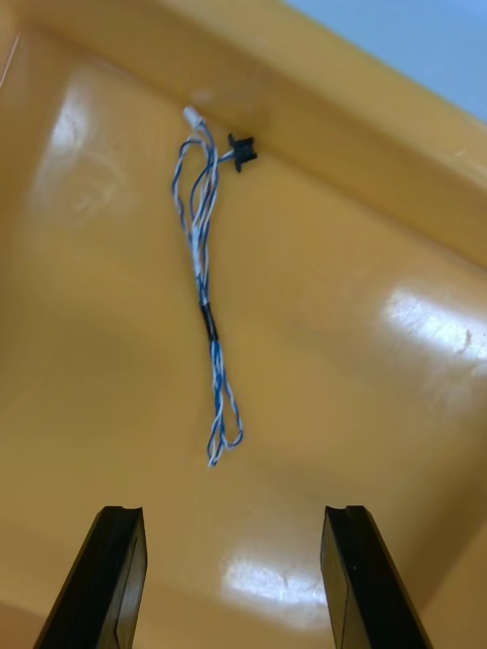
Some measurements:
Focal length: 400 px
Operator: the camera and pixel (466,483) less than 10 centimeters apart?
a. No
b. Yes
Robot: a.
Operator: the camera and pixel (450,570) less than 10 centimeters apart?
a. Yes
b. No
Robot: b.
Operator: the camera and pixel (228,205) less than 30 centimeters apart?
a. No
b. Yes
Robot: b.
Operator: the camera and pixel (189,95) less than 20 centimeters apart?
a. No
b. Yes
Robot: b.
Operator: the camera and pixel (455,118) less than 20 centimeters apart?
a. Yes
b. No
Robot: a.
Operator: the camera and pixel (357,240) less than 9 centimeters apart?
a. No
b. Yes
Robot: a.
